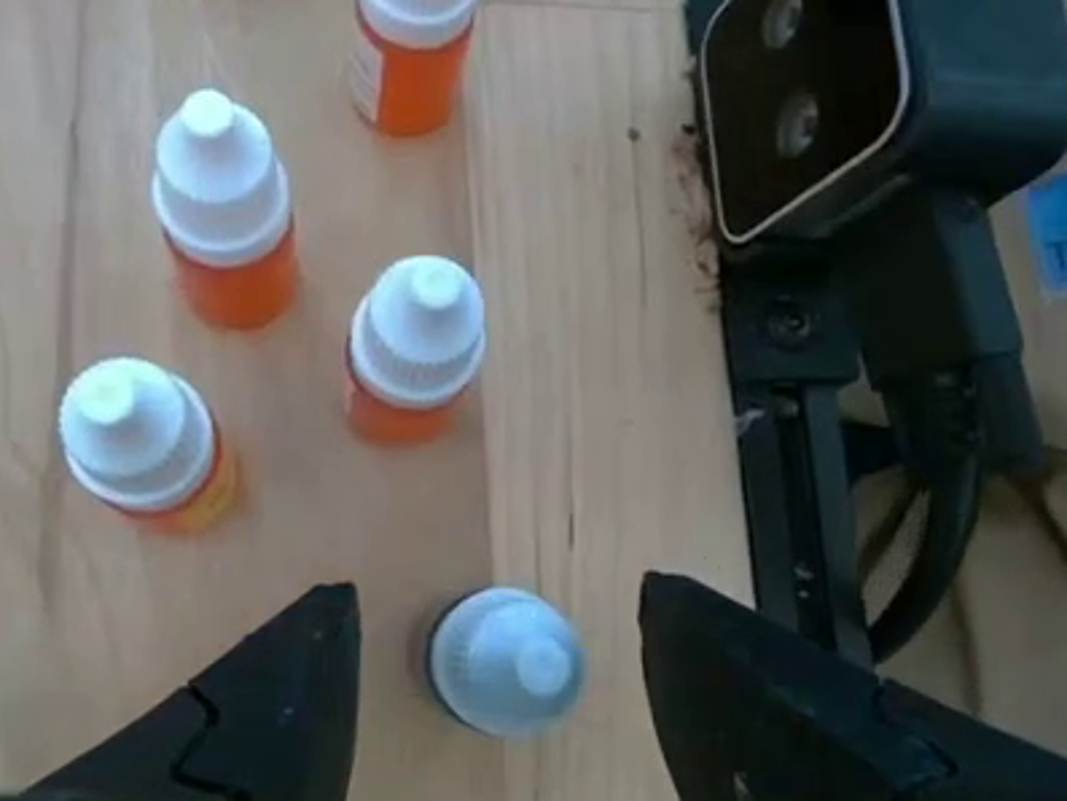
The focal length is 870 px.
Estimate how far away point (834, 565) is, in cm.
14.3
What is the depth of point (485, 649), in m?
0.095
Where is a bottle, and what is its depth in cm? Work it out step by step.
Position in the image: (219, 192)
Endpoints: (164, 230), (289, 188)
Size in pixels = sqrt((289 - 164)**2 + (230 - 188)**2) = 132 px
Actual size ~ 1.6 cm
Distance from the camera = focal length * actual size / size in pixels = 870 * 1.6 / 132 = 10.5 cm
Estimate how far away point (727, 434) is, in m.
0.145
